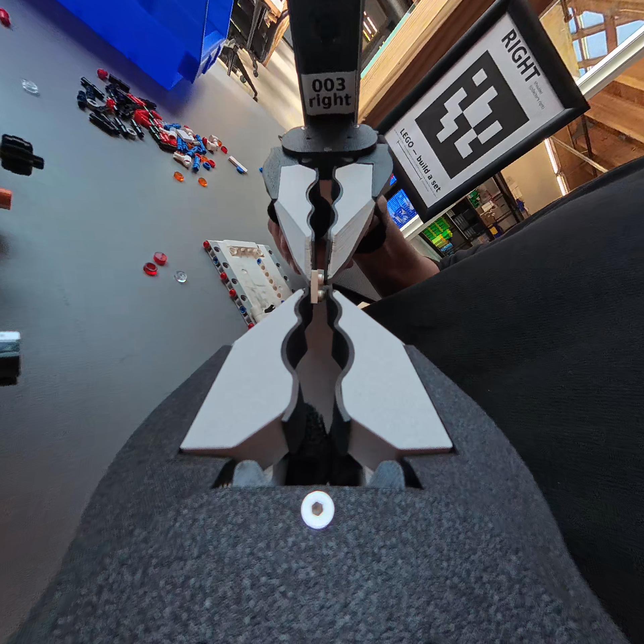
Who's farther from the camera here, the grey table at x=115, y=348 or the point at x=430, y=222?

The point at x=430, y=222.

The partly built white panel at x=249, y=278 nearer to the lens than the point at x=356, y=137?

No.

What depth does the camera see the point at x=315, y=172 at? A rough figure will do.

Around 18 cm.

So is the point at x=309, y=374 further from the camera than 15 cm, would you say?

Yes.

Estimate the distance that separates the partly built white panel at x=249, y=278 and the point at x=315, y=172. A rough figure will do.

Around 10 cm.

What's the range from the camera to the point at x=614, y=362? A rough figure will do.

Around 17 cm.

